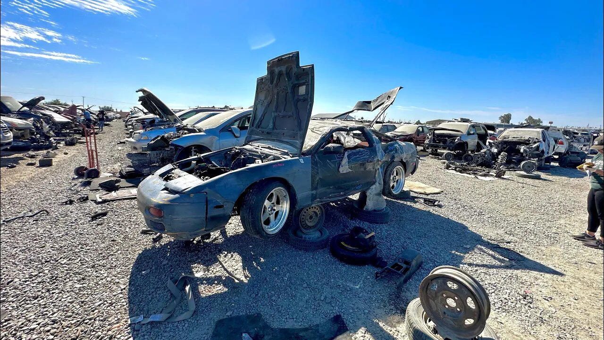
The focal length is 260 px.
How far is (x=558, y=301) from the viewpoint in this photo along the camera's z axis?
9.04 feet

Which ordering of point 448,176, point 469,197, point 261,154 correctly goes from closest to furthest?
point 261,154 < point 469,197 < point 448,176

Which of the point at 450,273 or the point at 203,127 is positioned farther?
the point at 203,127

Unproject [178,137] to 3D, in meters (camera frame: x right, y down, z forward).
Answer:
(-3.36, -0.88, 7.08)

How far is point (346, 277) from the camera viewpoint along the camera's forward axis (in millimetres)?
2996

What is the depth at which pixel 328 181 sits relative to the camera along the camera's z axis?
3.87 m

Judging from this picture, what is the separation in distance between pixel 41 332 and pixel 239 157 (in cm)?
275

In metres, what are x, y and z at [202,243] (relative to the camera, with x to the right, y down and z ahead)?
(-1.37, 1.01, 3.60)

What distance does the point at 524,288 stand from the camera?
295 centimetres

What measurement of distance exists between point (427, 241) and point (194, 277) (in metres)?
3.29

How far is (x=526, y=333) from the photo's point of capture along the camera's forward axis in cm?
230

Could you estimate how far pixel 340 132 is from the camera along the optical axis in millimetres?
4957

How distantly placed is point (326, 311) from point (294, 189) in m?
1.52

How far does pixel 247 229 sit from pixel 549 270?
3.86 meters

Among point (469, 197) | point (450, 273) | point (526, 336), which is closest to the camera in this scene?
point (450, 273)

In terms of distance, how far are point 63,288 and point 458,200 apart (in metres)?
7.23

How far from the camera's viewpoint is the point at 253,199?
304 centimetres

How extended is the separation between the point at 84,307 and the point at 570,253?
20.0ft

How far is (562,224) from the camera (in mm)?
4996

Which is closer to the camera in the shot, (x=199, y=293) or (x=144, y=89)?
(x=199, y=293)

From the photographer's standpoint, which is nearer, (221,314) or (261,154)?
(221,314)

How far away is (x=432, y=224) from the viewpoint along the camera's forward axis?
467 centimetres

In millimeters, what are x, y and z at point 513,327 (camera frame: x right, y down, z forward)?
(1917, 1424, 2369)
